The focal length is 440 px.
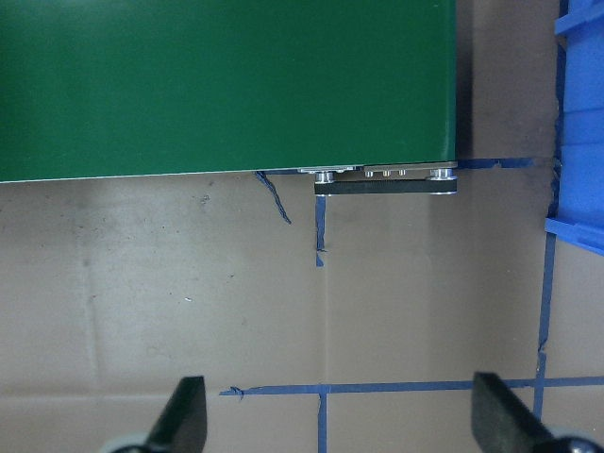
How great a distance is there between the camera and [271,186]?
44.0cm

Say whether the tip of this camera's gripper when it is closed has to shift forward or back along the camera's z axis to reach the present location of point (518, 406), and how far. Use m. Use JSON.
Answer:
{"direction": "back", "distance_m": 0.039}

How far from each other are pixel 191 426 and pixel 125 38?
0.33 metres

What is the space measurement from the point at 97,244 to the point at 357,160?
281mm

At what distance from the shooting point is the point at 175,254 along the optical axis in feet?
1.49

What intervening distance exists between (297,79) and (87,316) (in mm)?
330

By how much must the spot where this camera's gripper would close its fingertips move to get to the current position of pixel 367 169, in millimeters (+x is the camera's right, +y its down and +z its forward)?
(42, -107, 208)

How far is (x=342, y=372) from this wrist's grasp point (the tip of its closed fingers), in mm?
334

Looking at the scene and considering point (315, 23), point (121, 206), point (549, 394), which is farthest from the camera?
point (549, 394)

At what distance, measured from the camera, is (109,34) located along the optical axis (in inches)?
13.89

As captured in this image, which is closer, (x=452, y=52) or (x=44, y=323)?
(x=452, y=52)

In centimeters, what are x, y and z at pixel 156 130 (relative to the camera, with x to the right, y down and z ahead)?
(-12.3, -8.1, 36.5)

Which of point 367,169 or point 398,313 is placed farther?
point 398,313

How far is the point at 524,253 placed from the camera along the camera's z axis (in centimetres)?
45.5

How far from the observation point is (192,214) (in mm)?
447

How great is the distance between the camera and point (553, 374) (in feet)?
1.57

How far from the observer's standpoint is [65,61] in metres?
0.36

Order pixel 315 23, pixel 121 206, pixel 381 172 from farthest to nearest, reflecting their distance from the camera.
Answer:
pixel 121 206 → pixel 381 172 → pixel 315 23

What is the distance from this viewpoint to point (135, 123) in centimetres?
36.4

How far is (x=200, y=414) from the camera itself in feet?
0.46

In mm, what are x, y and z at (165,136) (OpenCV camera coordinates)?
(-115, -76, 366)

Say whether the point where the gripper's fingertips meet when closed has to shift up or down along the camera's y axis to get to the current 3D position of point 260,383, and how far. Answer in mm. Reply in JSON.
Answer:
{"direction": "down", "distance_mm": 113}

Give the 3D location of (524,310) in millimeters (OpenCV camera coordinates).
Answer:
(235, 88, 466)

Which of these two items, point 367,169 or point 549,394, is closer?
point 367,169

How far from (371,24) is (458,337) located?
0.33 meters

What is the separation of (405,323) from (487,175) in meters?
0.17
